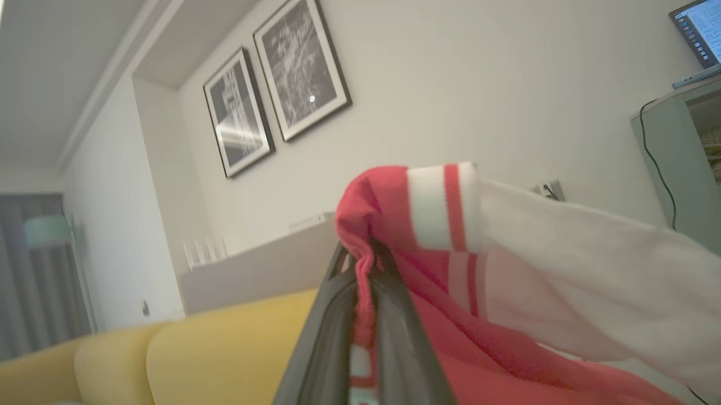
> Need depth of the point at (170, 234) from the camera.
around 153.2 cm
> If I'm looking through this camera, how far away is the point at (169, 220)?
around 155.7 cm
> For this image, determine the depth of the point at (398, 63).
around 100.8 cm
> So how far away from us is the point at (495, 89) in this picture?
around 86.2 cm
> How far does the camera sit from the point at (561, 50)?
around 76.1 cm
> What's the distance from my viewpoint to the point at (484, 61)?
around 87.0 cm
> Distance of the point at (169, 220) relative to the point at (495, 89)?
around 173.0 cm
